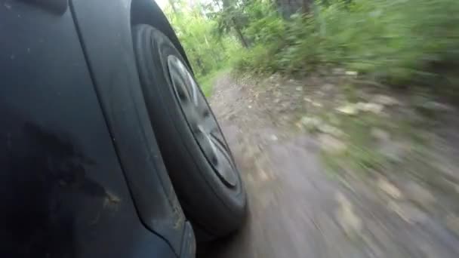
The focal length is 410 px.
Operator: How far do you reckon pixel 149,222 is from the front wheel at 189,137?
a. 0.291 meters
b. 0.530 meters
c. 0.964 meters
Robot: a.
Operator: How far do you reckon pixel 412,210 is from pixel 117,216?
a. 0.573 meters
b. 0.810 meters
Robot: b.
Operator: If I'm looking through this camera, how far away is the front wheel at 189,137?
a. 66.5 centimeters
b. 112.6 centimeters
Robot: b.
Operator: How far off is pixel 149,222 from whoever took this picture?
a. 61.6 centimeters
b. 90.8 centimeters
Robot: b.
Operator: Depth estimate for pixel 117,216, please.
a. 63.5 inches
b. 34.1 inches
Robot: b.
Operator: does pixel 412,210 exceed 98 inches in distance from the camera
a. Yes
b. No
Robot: b.
